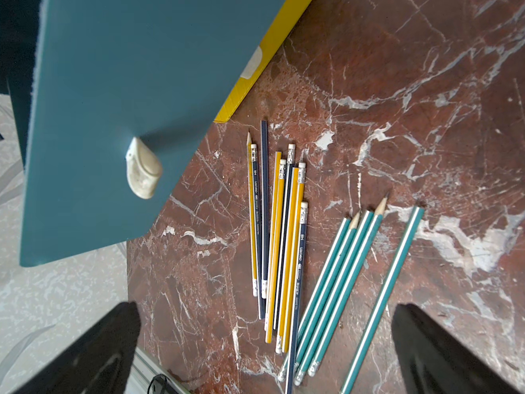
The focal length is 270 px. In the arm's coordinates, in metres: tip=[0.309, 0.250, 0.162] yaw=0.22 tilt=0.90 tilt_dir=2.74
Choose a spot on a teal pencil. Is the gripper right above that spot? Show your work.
Teal pencil: at (364, 249)
Spot straight below the gripper: (409, 235)
Error right in the picture ~ -0.035 m
Error up in the picture ~ -0.017 m
Picture right, in the arm's axes = (cos(yaw), sin(yaw)) = (cos(0.22), sin(0.22)) = (0.976, 0.218)
Picture up, in the arm's axes = (-sin(yaw), cos(yaw)) = (-0.218, 0.976)
Move = error right * picture right + error up * picture up = -0.035 * (0.976, 0.218) + (-0.017) * (-0.218, 0.976) = (-0.030, -0.024) m
New position = tip + move = (0.309, 0.250) + (-0.030, -0.024) = (0.279, 0.226) m
Distance to move = sqrt((-0.030)**2 + (-0.024)**2) = 0.038 m
Lined up (within 0.02 m)? 0.038 >= 0.02, so no
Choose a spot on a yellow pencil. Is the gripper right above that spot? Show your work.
Yellow pencil: at (279, 161)
Spot straight below the gripper: (409, 235)
Error right in the picture ~ -0.129 m
Error up in the picture ~ 0.050 m
Picture right, in the arm's axes = (cos(yaw), sin(yaw)) = (cos(0.22), sin(0.22)) = (0.976, 0.218)
Picture up, in the arm's axes = (-sin(yaw), cos(yaw)) = (-0.218, 0.976)
Move = error right * picture right + error up * picture up = -0.129 * (0.976, 0.218) + 0.050 * (-0.218, 0.976) = (-0.137, 0.021) m
New position = tip + move = (0.309, 0.250) + (-0.137, 0.021) = (0.172, 0.271) m
Distance to move = sqrt((-0.137)**2 + 0.021**2) = 0.139 m
Lined up (within 0.02 m)? 0.139 >= 0.02, so no
